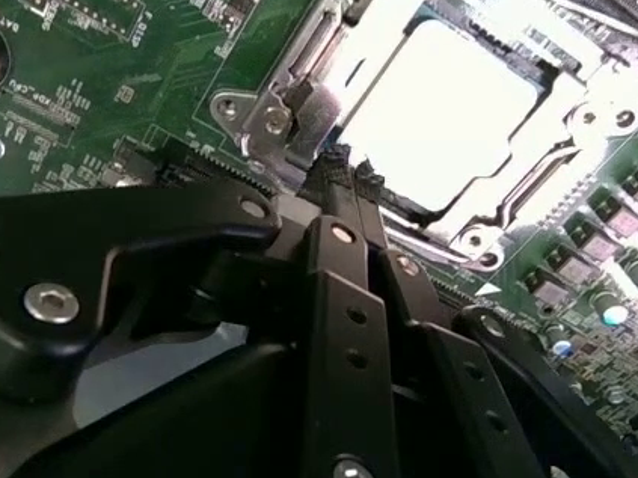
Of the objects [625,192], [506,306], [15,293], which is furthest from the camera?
[506,306]

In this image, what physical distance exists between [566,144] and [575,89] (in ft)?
0.055

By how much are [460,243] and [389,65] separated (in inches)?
2.36

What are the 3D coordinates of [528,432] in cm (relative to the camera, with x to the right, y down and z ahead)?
(3.6, 3.3, 10.4)

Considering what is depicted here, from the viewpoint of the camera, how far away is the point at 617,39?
0.511ft

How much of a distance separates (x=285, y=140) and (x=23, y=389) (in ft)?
0.353

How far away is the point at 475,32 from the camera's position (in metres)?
0.149

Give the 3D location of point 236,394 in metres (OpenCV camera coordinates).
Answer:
(-0.011, 0.020, 0.077)

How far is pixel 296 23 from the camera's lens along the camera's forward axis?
15.1cm

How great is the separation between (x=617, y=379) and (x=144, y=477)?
8.21 inches

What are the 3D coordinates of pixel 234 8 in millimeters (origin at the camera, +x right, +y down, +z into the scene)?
(-21, -58, 148)

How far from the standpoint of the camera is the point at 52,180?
0.173 m

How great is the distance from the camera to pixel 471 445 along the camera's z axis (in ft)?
0.257

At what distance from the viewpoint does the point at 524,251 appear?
191 mm

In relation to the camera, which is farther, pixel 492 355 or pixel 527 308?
pixel 527 308

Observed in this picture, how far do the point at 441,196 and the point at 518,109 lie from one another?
1.22 inches

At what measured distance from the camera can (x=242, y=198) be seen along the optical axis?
0.375 ft

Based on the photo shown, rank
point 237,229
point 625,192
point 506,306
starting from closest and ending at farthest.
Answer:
point 237,229 < point 625,192 < point 506,306

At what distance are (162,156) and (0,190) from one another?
5.7 centimetres

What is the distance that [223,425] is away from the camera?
0.071m

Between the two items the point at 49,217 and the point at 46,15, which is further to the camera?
the point at 46,15

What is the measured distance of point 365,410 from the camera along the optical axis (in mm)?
74

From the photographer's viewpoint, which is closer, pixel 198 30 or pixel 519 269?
pixel 198 30
